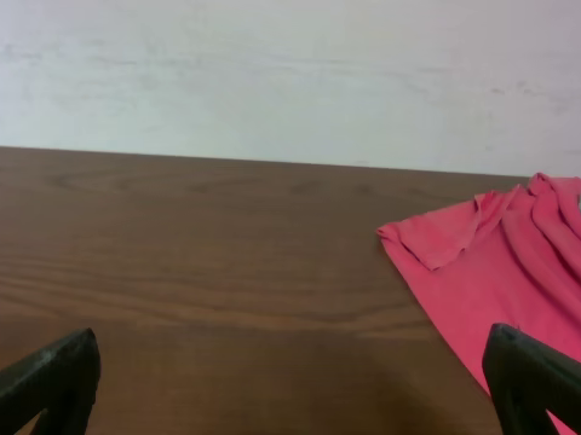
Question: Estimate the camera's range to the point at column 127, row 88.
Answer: ~22.2 inches

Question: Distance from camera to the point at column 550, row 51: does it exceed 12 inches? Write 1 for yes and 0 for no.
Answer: 1

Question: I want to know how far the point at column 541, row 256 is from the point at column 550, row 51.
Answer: ~11.6 inches

